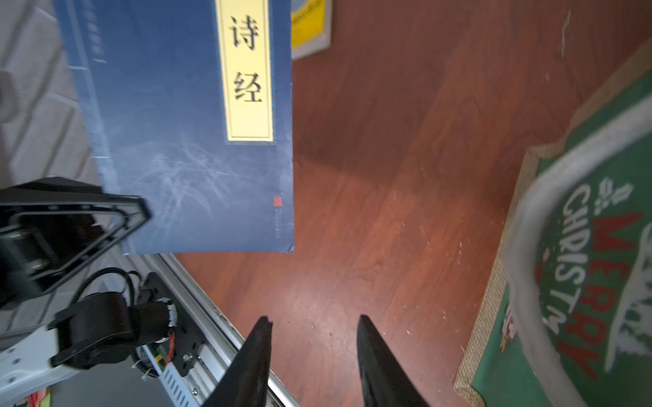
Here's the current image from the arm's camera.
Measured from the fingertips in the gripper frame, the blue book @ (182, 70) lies 9.0 cm left, 9.3 cm up and 10.6 cm forward.
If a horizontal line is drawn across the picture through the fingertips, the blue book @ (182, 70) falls above it.
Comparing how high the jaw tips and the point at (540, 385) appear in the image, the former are higher.
